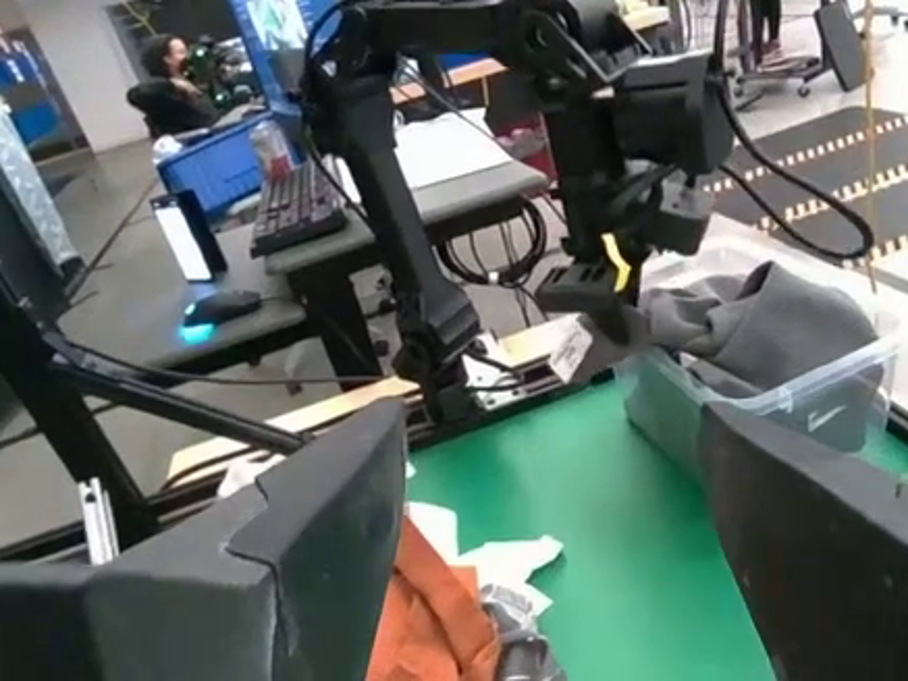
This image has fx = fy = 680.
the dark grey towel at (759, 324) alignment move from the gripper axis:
right: 19.3 cm and down: 13.6 cm
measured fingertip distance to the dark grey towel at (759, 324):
44.9 cm
